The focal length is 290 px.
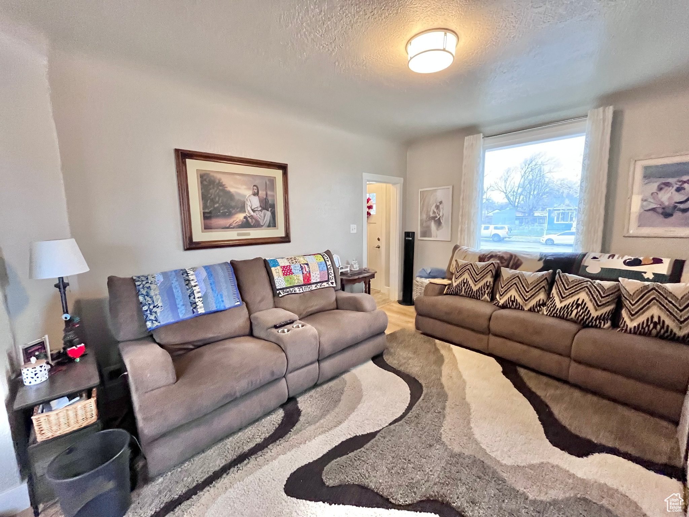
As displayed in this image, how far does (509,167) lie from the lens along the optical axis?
3.79 m

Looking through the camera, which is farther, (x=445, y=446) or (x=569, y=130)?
(x=569, y=130)

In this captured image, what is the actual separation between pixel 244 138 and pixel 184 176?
0.74 metres

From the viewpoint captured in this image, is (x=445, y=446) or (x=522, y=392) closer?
(x=445, y=446)

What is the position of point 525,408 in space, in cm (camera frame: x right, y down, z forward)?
(131, 109, 209)

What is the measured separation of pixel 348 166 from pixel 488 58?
2.13 m

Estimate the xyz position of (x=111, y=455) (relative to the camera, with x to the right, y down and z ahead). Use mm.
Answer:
(-1232, 1042, 1522)

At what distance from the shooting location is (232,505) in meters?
1.42

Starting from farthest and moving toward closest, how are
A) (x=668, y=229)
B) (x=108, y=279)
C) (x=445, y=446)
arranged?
(x=668, y=229), (x=108, y=279), (x=445, y=446)

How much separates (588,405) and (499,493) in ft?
3.99

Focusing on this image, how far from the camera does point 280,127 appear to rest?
3246 millimetres

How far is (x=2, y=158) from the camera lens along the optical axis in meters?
1.61

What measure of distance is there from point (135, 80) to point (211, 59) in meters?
0.75

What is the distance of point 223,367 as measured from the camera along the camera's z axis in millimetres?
1851

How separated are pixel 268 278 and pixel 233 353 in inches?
35.4

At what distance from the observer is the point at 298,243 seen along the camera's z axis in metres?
3.57

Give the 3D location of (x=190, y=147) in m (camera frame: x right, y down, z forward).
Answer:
(-1.41, -1.01, 2.63)

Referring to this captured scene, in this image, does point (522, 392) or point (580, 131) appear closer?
point (522, 392)

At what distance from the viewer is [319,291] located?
9.86 ft

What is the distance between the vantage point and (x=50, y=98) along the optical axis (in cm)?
193

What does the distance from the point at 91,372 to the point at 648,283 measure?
393 cm

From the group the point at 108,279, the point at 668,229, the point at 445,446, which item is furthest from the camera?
the point at 668,229

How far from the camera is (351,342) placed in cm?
253
